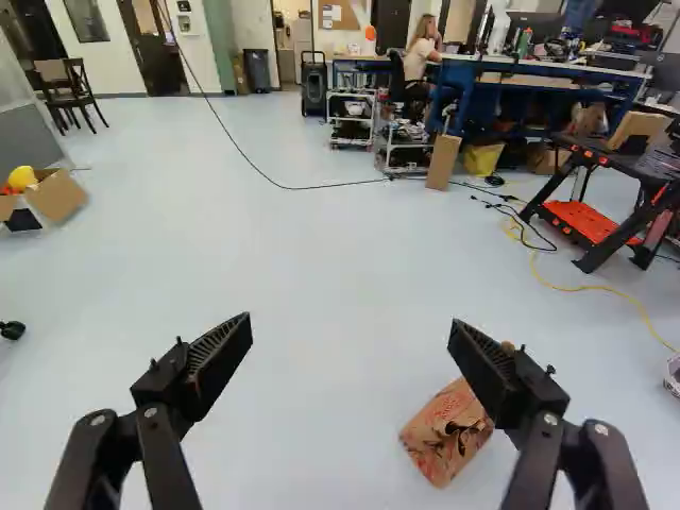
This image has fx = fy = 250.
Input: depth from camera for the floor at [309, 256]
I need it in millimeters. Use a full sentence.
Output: From where the picture was taken, the floor at [309, 256] is about 1572 millimeters away.
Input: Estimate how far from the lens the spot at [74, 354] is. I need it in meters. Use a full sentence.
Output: The spot at [74, 354] lies at roughly 1.022 meters from the camera.
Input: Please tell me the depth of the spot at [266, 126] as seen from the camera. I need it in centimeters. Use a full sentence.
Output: Looking through the camera, the spot at [266, 126] is about 378.4 centimeters away.
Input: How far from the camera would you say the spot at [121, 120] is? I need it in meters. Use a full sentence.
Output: The spot at [121, 120] is at a depth of 3.826 meters.
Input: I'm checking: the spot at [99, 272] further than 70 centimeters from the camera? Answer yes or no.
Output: Yes.
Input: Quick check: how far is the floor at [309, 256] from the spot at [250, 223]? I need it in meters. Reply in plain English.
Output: Straight-line distance, the floor at [309, 256] to the spot at [250, 223]: 0.576 meters.
